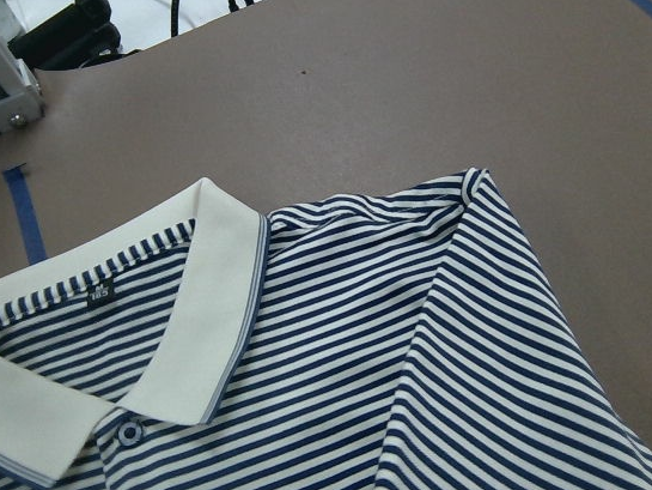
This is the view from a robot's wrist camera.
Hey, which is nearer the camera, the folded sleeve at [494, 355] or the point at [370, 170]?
folded sleeve at [494, 355]
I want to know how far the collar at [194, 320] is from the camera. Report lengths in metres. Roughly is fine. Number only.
0.27
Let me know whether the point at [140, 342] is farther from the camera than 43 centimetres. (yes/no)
no
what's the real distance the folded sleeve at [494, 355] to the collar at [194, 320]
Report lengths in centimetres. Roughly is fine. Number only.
14
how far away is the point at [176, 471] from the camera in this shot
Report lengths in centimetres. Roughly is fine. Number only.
23
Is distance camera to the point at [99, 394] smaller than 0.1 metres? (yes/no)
no
